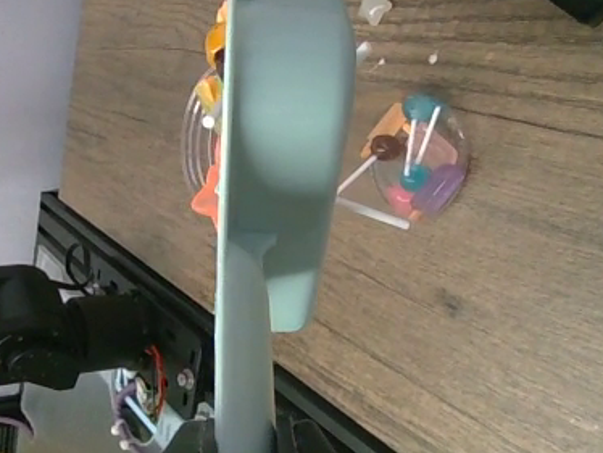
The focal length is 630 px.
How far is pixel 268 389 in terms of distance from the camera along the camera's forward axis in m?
0.092

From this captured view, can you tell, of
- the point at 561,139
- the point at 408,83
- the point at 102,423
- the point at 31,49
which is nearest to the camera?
the point at 561,139

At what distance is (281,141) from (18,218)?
0.718m

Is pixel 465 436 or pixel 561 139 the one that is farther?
pixel 465 436

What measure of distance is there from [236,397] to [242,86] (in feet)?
0.167

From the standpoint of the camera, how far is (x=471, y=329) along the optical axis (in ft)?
0.999

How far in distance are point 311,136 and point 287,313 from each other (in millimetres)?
49

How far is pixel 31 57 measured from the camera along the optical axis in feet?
2.267

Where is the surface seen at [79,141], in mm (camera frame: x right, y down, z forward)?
(-241, -93, 664)

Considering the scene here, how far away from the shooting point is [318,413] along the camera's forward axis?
1.253ft

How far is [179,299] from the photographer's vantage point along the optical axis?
500 mm

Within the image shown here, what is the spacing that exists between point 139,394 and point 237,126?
468 mm

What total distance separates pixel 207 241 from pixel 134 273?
0.413ft

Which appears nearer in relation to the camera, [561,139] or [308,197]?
[308,197]

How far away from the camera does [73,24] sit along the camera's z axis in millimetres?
713

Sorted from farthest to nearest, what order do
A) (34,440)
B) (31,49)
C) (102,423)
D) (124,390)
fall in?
(34,440) > (31,49) > (102,423) > (124,390)

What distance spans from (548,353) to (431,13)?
171mm

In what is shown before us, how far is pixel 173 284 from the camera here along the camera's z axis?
510 mm

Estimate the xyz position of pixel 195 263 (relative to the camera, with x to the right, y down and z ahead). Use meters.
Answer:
(-0.082, 0.029, 0.484)

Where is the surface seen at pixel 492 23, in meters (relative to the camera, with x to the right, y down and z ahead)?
(0.087, -0.093, 0.297)

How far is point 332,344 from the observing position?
372 mm

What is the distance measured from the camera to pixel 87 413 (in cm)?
63.7

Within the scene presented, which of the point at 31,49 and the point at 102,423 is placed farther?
the point at 31,49
